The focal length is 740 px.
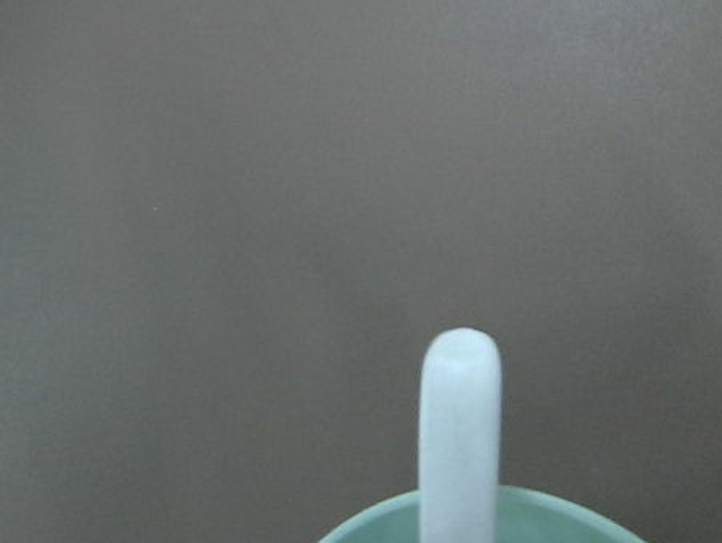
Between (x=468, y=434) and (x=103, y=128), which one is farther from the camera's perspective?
(x=103, y=128)

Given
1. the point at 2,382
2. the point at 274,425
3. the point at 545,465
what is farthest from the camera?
the point at 2,382

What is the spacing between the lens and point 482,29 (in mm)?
275

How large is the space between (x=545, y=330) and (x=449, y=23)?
0.407 ft

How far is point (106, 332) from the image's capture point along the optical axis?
0.311 meters

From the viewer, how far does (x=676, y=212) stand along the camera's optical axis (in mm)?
239

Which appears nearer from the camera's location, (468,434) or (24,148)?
(468,434)

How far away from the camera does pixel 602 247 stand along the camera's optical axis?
245 millimetres

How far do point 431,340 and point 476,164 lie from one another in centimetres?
6.6

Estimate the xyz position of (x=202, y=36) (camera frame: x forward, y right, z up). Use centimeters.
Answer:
(32.2, -7.0, 10.4)

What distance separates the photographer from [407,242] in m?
0.270

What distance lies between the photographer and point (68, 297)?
321mm

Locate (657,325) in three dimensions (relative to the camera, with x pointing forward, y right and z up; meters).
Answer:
(0.235, 0.095, -0.017)

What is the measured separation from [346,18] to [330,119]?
0.145ft

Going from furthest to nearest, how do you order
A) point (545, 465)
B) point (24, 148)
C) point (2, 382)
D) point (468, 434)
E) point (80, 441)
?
point (24, 148)
point (2, 382)
point (80, 441)
point (545, 465)
point (468, 434)

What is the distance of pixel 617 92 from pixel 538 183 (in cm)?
4.2

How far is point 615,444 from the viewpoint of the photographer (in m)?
0.233

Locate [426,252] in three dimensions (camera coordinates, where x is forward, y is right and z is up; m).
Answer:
(0.267, 0.024, 0.007)

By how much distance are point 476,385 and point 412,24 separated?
0.179 metres

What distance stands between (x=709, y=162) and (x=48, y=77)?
29.2 centimetres

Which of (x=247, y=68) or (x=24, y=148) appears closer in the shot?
(x=247, y=68)

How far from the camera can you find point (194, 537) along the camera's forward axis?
279mm

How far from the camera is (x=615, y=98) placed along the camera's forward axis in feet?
0.829
